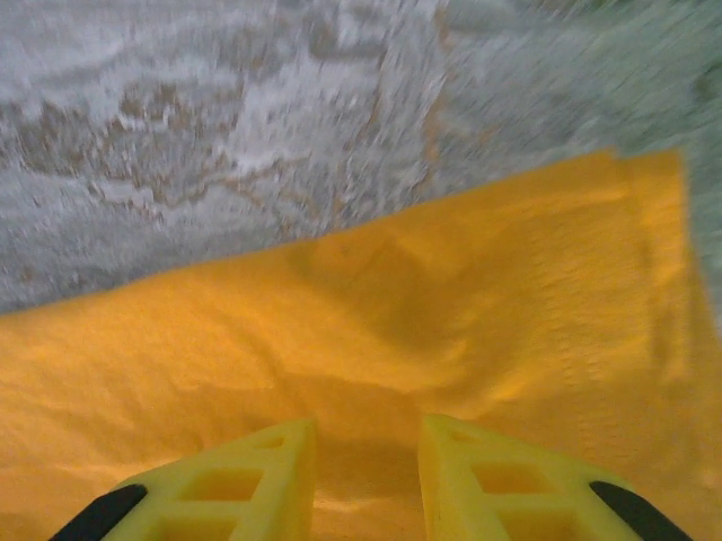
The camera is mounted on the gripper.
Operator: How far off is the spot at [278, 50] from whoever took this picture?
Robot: Around 14.2 centimeters
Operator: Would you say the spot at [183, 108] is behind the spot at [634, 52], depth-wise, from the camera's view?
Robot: Yes
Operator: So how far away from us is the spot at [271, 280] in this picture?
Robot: Around 13.9 centimeters
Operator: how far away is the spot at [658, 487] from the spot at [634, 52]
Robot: Around 11.4 centimeters
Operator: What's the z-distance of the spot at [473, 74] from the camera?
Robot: Around 12.7 centimeters
